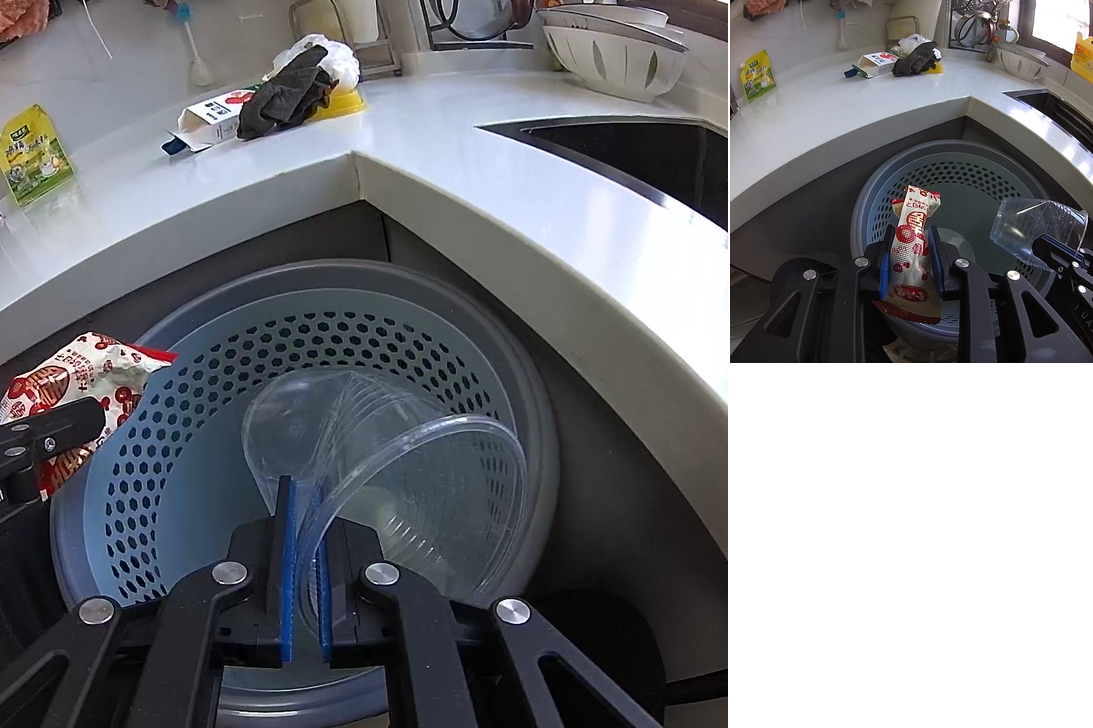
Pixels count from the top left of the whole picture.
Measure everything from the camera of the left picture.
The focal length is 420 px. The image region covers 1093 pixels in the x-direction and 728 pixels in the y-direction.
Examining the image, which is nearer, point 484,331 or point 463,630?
point 463,630

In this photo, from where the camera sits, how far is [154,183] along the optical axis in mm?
304

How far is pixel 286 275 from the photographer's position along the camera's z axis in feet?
0.903

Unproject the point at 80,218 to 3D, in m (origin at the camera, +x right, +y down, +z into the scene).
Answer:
(-0.248, -0.139, 0.298)

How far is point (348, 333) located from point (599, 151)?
0.277 metres

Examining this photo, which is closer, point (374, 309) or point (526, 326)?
point (526, 326)

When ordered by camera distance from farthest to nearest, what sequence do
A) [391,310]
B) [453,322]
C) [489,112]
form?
[489,112]
[391,310]
[453,322]

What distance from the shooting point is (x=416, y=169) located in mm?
209

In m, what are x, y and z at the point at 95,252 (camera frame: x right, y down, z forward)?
(-0.164, -0.074, 0.217)

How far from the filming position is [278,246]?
276mm

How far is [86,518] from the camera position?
0.611ft

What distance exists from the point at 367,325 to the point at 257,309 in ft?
0.257

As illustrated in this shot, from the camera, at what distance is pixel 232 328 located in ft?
0.952

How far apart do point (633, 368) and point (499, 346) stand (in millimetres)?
88

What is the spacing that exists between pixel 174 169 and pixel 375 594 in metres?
0.382

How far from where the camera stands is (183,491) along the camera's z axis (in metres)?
0.297

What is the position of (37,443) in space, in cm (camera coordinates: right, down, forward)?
(-10.7, 2.5, 10.6)

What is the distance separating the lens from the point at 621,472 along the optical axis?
0.470 feet

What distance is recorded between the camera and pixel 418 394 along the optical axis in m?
0.303

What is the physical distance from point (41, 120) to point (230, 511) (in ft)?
2.486

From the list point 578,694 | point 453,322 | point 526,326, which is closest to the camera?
point 578,694

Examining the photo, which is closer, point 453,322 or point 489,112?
point 453,322

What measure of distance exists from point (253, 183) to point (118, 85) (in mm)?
617
